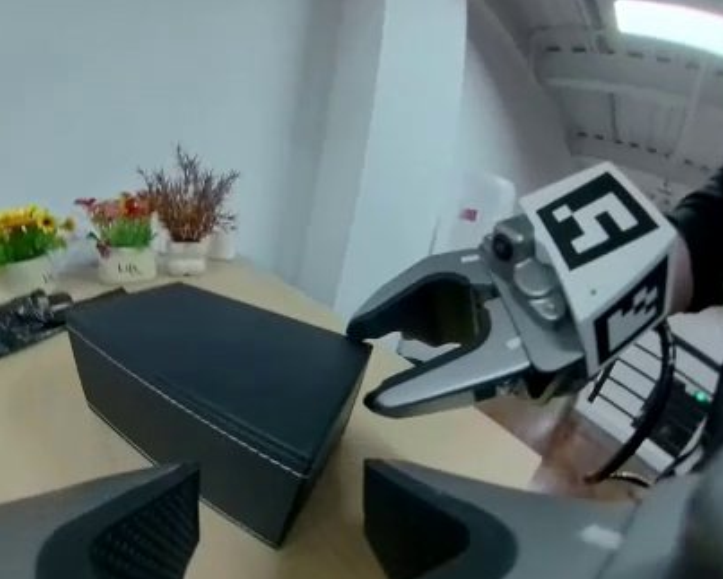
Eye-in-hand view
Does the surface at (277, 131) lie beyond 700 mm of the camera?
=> yes
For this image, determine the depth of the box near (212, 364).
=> 126 mm
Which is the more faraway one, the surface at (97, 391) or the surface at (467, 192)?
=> the surface at (467, 192)
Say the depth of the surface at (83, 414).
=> 131 mm
